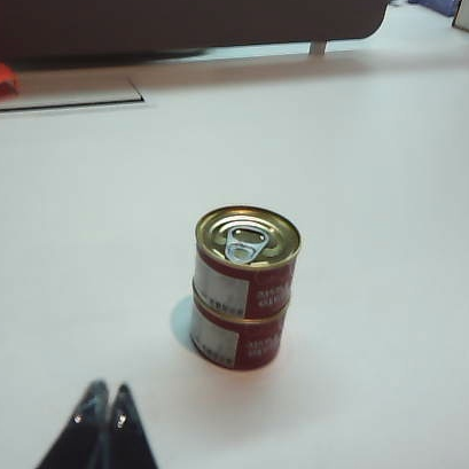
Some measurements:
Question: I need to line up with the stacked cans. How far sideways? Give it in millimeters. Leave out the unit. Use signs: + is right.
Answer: +49

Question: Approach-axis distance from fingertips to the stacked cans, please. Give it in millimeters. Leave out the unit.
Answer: 134

